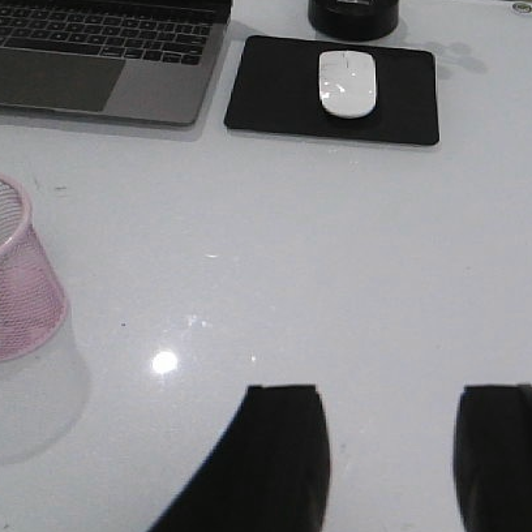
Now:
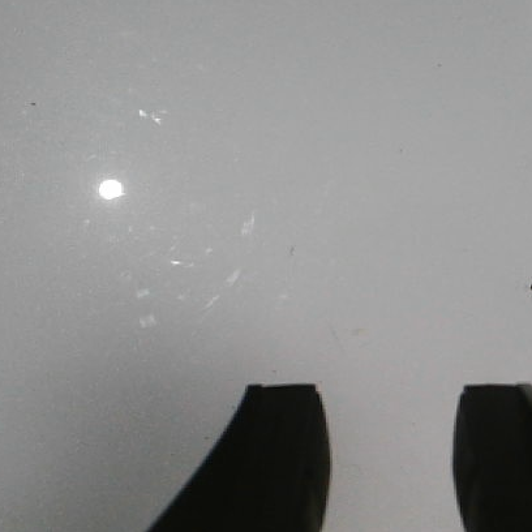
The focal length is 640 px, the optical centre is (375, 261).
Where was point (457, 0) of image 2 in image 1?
[493, 174]
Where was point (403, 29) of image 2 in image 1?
[447, 203]
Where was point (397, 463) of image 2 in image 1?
out of view
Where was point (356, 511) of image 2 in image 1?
out of view
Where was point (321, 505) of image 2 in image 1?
on the gripper
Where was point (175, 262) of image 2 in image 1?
hidden
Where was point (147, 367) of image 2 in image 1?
out of view
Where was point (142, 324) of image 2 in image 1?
hidden
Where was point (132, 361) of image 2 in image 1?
out of view
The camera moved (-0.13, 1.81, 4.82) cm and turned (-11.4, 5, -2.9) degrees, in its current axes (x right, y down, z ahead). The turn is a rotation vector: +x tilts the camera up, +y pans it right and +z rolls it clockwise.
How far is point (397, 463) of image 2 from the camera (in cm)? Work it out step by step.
Same point in image 1: out of view, so can't triangulate
Depth by eye ≈ 33.9 cm
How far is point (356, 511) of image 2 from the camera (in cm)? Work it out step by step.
Same point in image 1: out of view, so can't triangulate
Depth by eye ≈ 32.6 cm
